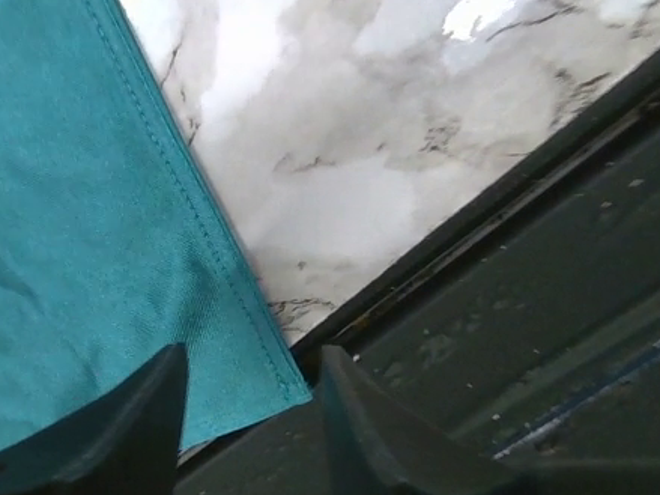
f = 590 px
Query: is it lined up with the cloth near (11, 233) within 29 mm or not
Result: no
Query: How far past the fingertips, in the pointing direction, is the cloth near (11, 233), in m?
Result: about 0.035 m
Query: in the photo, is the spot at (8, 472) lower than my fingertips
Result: yes
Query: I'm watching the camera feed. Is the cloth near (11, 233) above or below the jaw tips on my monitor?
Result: above
